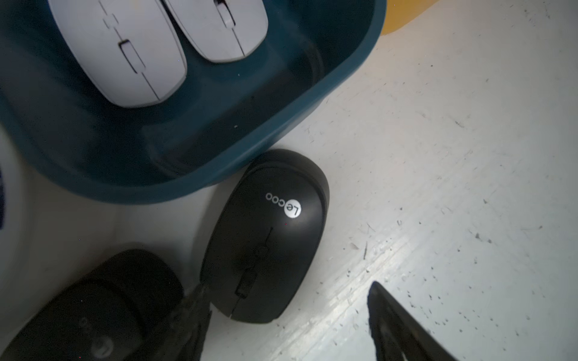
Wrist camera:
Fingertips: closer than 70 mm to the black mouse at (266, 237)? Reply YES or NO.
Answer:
YES
